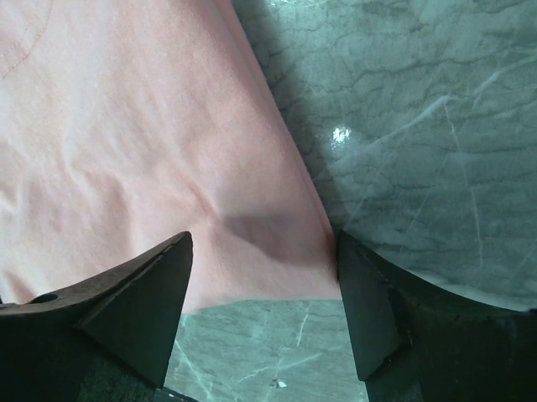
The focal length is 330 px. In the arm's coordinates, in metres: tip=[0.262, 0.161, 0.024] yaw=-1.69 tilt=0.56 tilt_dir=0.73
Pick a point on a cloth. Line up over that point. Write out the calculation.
Cloth: pixel (146, 134)
Spot straight below the gripper: (264, 238)
Offset right in the image: about -0.058 m
Offset up in the image: about 0.042 m
Image right, in the arm's axes = (cos(yaw), sin(yaw)) = (cos(-1.69), sin(-1.69)) = (-0.119, -0.993)
Image up, in the arm's axes = (-sin(yaw), cos(yaw)) = (0.993, -0.119)
Move = offset right * image right + offset up * image up = -0.058 * (-0.119, -0.993) + 0.042 * (0.993, -0.119) = (0.049, 0.053) m
New position = tip + move = (0.262, 0.161) + (0.049, 0.053) = (0.311, 0.214) m
Distance to move = sqrt(0.049^2 + 0.053^2) = 0.072 m
Lined up before moving (within 0.02 m)? 0.072 >= 0.02, so no
